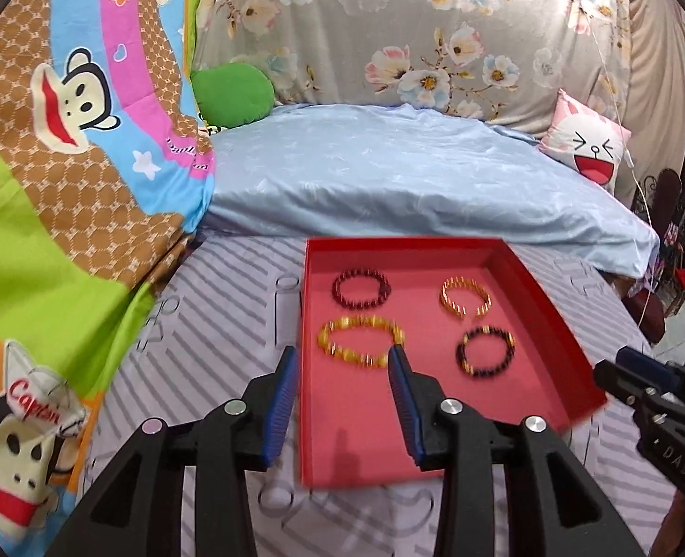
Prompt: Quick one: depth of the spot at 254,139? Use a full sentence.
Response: The spot at 254,139 is at a depth of 26.8 inches.

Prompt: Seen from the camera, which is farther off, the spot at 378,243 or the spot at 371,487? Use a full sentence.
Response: In terms of distance to the camera, between the spot at 378,243 and the spot at 371,487 the larger belongs to the spot at 378,243.

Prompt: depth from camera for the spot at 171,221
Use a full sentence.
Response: The spot at 171,221 is at a depth of 13.8 inches.

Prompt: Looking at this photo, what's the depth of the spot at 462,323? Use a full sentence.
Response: From the viewpoint of this photo, the spot at 462,323 is 11.0 inches away.

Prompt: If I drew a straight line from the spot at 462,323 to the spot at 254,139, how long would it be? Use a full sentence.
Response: A straight line from the spot at 462,323 to the spot at 254,139 would be 26.8 inches long.

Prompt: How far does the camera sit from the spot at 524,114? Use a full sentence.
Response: Measured from the camera, the spot at 524,114 is 36.5 inches away.

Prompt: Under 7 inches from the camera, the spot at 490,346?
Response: No

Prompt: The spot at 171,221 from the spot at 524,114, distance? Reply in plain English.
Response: Straight-line distance, the spot at 171,221 to the spot at 524,114: 53.1 inches.

